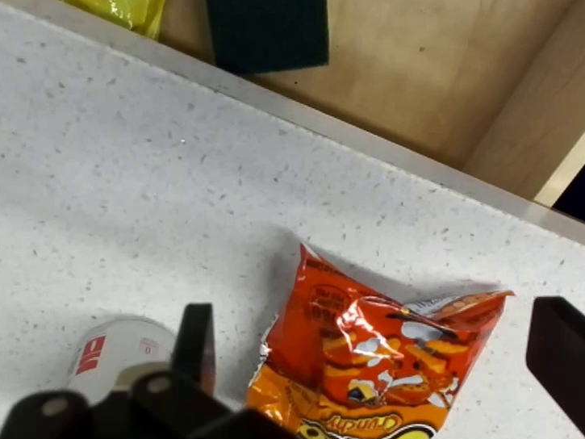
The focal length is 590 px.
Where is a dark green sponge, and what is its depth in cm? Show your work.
Location: (268, 6)
Opposite edges: (209, 23), (327, 23)
Size in the image = 327 - 209 = 118 px
Real size ≈ 6.9 cm
Distance from the camera = focal length × real size / size in the image = 590 × 6.9 / 118 = 34.5 cm
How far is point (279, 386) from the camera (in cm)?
27.6
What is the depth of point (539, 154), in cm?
33.8
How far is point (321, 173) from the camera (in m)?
0.251
